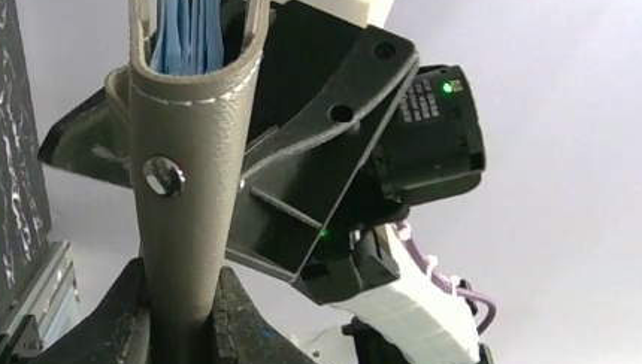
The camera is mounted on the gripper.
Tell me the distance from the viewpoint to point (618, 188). 91.1 centimeters
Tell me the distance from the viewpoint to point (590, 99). 86.0 centimeters
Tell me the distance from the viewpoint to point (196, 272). 10.3 centimeters
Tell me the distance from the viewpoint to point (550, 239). 92.5 centimeters
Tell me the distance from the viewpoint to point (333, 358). 61.2 centimeters
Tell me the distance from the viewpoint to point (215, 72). 8.6 centimeters
